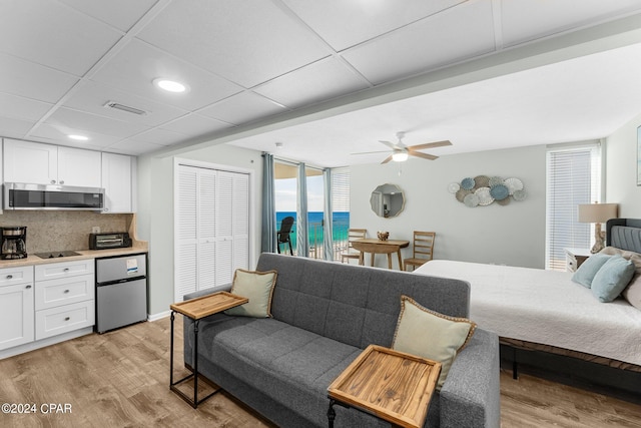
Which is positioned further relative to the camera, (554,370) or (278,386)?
(554,370)

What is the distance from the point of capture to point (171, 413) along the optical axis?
6.73 ft

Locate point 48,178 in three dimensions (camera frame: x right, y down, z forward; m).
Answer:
(-3.11, -0.40, 3.28)

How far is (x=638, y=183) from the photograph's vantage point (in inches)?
122

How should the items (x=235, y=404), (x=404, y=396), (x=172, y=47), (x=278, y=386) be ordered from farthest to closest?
(x=235, y=404) > (x=278, y=386) > (x=172, y=47) > (x=404, y=396)

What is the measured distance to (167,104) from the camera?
219 centimetres

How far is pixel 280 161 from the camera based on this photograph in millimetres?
5512

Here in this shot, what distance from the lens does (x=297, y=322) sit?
2.36 m

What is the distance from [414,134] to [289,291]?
2.70 metres

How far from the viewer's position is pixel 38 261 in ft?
9.78

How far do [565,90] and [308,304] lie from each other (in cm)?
289

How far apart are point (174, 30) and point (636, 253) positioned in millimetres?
4109

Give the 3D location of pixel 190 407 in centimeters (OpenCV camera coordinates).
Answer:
(-96, 143, 212)

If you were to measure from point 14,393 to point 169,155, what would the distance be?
262 centimetres

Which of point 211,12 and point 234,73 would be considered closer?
point 211,12

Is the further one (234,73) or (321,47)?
(234,73)

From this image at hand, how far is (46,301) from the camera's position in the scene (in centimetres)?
306

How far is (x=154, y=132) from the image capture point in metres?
2.89

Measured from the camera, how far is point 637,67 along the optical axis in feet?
6.93

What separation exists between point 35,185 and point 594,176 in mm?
7333

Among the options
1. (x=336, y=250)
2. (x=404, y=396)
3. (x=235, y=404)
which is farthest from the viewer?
(x=336, y=250)

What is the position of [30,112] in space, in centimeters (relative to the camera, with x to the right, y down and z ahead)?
(-231, -80, 228)

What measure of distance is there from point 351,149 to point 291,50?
344cm
